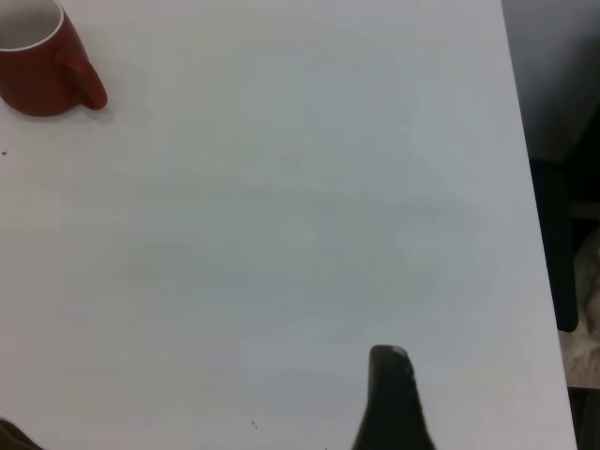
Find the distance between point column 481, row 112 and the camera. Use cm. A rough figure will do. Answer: 59 cm.
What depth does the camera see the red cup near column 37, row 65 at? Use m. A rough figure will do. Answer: 0.50 m.
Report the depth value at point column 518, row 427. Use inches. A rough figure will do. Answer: 17 in.
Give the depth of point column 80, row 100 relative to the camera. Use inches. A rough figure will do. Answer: 22 in.
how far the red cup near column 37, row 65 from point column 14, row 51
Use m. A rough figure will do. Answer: 0.02 m.
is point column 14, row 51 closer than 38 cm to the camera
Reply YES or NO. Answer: NO.
